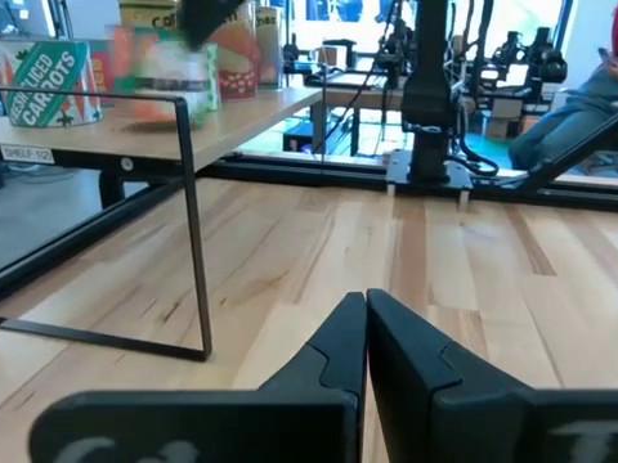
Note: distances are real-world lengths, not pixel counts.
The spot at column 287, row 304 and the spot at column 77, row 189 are 123.4 inches apart.
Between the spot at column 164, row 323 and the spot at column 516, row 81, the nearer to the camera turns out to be the spot at column 164, row 323.
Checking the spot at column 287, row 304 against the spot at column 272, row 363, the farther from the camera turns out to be the spot at column 287, row 304.
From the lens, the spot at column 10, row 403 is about 10.5 inches away.
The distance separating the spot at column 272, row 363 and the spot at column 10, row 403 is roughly 6.6 inches.
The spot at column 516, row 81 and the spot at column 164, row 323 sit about 96.2 inches from each other.
